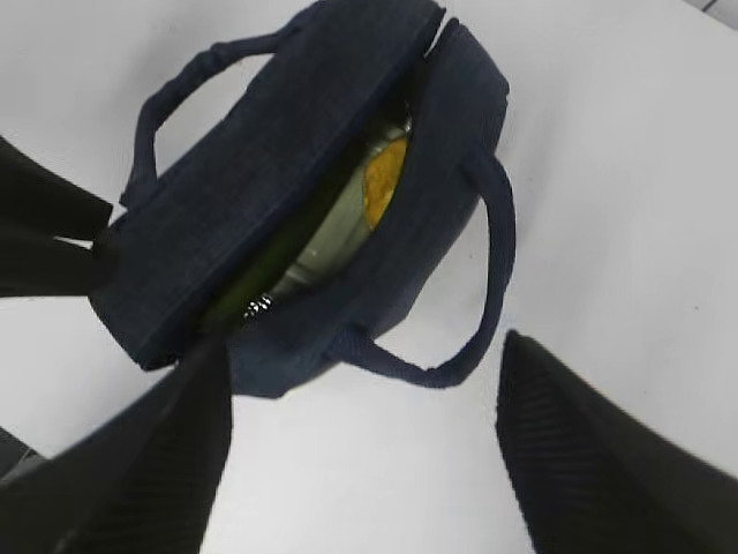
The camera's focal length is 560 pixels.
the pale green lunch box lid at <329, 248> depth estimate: 9.7 inches
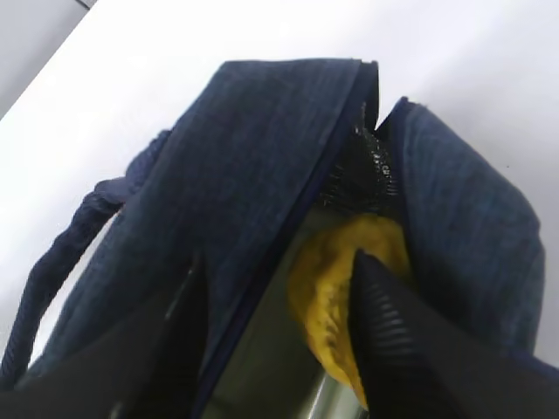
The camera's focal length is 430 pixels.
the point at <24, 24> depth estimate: 20.5 inches
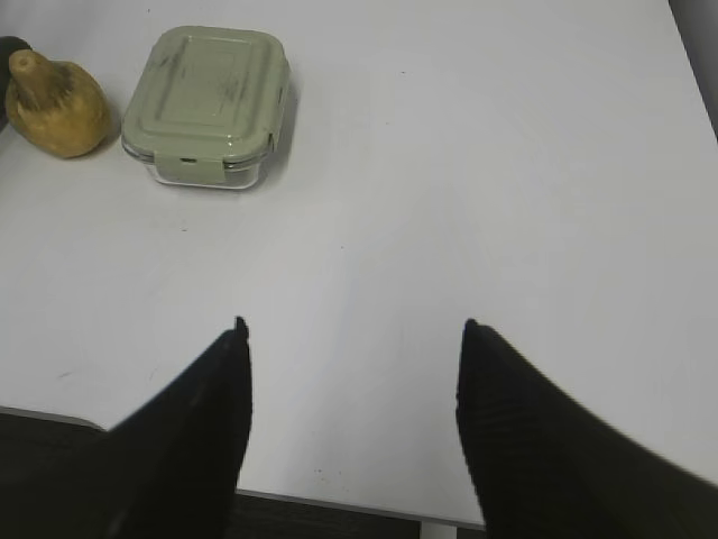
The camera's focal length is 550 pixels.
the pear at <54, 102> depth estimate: 15.1 inches
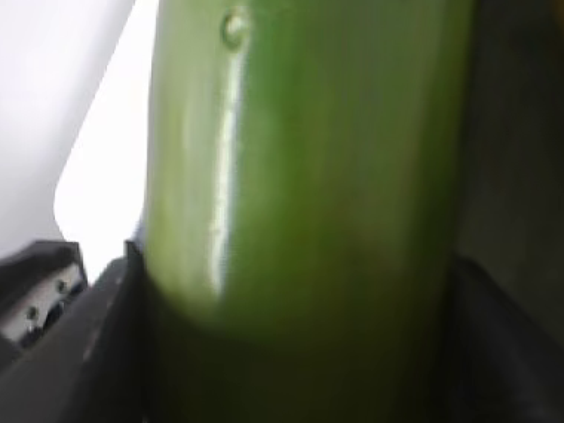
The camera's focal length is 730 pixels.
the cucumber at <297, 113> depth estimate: 3.4 inches
